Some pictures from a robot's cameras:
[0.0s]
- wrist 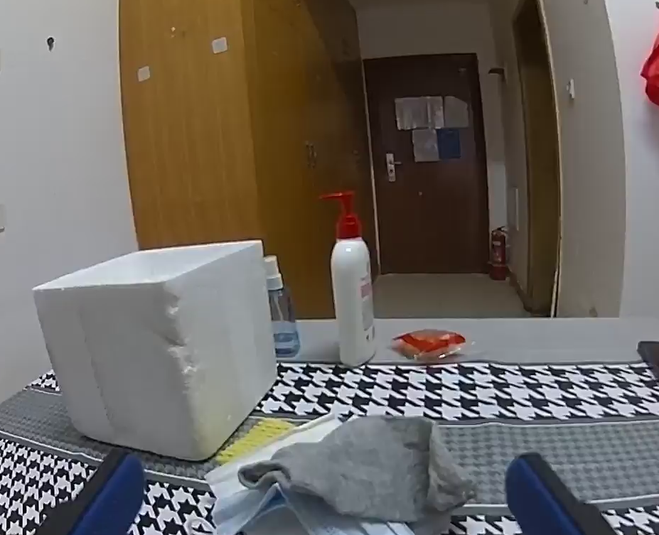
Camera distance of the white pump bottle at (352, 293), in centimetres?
around 48.4 cm
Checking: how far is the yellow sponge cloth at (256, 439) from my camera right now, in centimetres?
around 33.7 cm
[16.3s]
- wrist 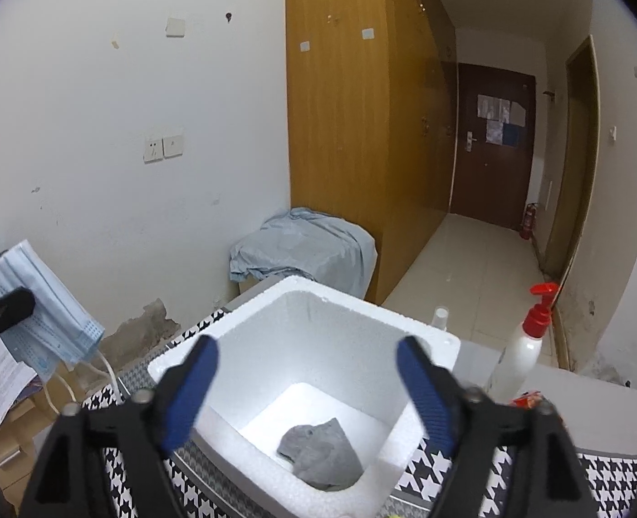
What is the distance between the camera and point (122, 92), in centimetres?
around 66.5 cm
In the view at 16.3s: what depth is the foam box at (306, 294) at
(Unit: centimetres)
around 26.4 cm
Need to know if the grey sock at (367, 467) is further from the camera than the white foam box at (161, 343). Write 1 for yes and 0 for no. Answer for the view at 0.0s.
0
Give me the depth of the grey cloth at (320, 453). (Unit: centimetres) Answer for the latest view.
around 22.7 cm
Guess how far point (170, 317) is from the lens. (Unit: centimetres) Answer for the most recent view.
around 112.2 cm
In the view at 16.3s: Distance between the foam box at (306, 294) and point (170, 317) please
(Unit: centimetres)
around 110.9 cm
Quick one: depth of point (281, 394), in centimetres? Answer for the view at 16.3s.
around 30.7 cm
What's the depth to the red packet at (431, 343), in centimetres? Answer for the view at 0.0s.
around 49.0 cm
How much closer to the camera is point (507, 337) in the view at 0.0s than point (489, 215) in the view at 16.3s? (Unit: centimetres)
259.9 cm
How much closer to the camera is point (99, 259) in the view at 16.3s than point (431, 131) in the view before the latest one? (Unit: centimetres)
295.4 cm
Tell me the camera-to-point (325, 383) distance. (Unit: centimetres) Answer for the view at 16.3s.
around 30.2 cm
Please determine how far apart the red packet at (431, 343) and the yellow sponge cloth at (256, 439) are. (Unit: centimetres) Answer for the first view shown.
around 24.1 cm
